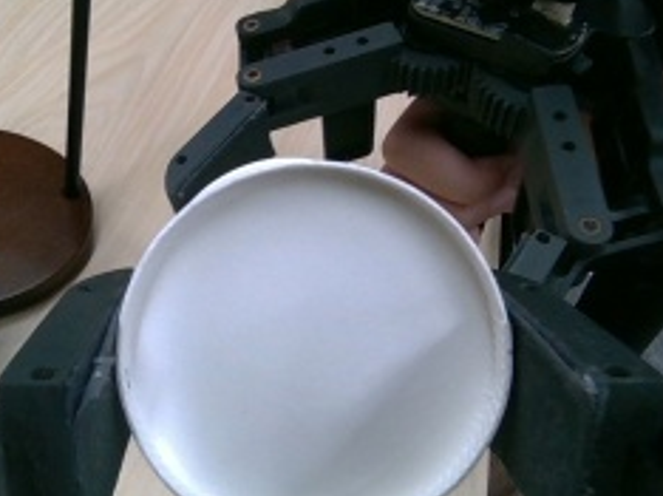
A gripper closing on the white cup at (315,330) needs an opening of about 51 mm.
